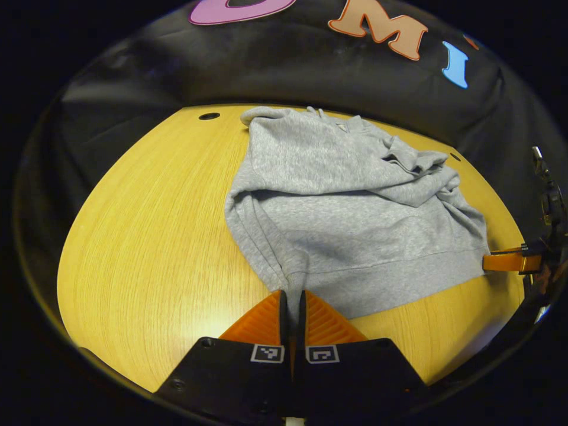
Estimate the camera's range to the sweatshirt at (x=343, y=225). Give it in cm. About 18.1 centimeters.
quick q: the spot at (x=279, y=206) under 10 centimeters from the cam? No.
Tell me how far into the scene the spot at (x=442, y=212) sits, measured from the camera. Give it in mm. About 196 millimeters.
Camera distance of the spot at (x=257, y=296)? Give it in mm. About 136 millimeters.
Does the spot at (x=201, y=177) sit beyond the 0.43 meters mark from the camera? No.
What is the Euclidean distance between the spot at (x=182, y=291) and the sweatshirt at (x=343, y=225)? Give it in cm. About 16.4 centimeters.
